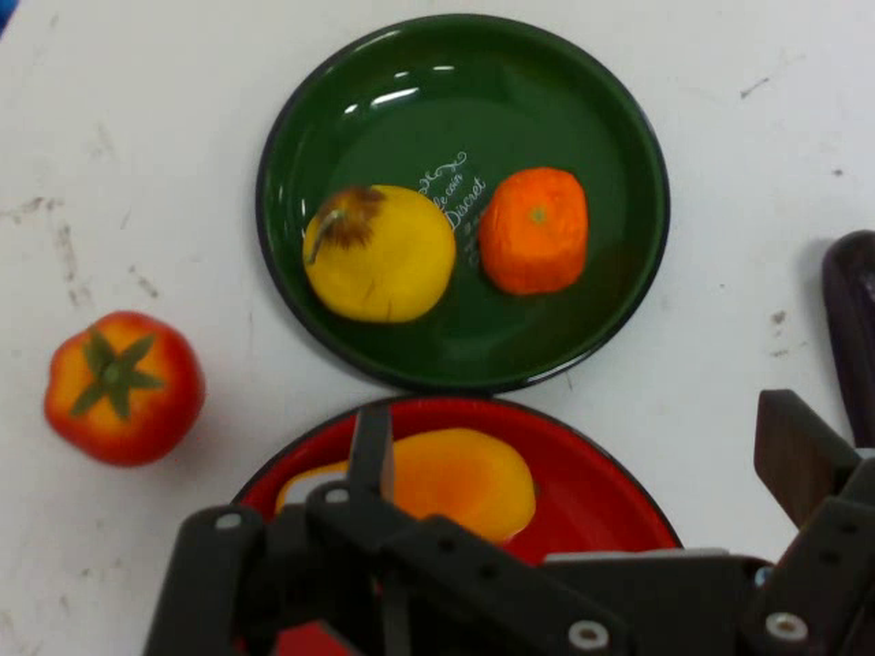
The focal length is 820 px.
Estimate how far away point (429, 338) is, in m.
0.445
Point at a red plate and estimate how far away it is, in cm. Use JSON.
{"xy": [594, 509], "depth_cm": 41.0}
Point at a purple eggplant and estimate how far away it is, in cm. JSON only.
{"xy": [849, 260], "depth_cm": 43.3}
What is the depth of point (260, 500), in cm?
39.2
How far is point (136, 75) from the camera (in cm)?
50.0
